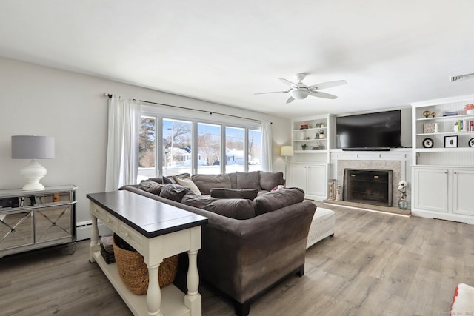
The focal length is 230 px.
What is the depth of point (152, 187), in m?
2.849
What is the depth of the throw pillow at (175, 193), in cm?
236.1
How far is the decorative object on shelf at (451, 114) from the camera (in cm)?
451.2
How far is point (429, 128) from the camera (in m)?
4.770
